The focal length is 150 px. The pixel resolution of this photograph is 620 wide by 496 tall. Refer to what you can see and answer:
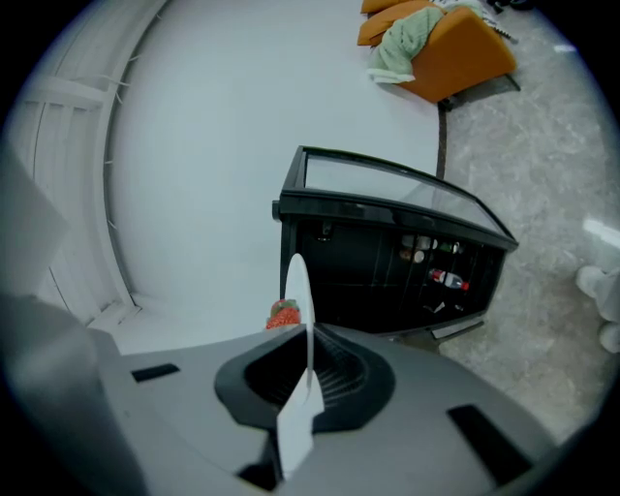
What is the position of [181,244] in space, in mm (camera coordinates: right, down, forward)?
(-866, -28, 791)

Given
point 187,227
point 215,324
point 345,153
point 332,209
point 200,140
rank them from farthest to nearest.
point 215,324 → point 187,227 → point 200,140 → point 345,153 → point 332,209

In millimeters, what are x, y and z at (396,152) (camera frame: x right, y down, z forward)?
(514, -577, 710)

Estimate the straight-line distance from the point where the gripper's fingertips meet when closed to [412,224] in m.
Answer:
0.29

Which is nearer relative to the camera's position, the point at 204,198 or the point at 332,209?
the point at 332,209

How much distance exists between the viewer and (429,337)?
1.668 feet

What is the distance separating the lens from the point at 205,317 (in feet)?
3.29

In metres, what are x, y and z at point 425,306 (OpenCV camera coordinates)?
(0.479, 0.242, 0.494)

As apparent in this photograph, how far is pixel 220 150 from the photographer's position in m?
0.64

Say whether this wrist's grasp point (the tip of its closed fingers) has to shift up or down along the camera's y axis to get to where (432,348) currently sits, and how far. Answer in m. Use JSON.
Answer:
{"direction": "down", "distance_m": 0.404}

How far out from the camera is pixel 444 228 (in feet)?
0.89

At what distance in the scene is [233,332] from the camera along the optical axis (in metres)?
1.07

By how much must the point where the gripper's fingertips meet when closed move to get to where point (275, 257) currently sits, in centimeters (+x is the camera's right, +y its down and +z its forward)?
(-20.7, -0.1, 76.2)

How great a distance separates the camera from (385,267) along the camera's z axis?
2.133 feet

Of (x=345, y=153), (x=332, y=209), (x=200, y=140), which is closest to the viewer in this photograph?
(x=332, y=209)

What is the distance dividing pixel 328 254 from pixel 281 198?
436mm

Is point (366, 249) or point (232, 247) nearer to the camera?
point (366, 249)

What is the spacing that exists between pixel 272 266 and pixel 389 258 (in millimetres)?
664

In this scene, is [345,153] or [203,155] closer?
[345,153]

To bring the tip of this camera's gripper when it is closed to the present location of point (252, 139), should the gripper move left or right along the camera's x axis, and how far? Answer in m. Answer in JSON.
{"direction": "left", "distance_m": 0.304}

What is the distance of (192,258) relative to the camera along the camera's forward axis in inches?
32.64

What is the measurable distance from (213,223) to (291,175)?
72.2cm

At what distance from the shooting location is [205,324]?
1.03 meters

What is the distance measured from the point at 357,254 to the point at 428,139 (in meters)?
0.95

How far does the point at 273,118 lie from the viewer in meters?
0.61

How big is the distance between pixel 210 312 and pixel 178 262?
467 mm

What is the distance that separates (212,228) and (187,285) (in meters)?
0.54
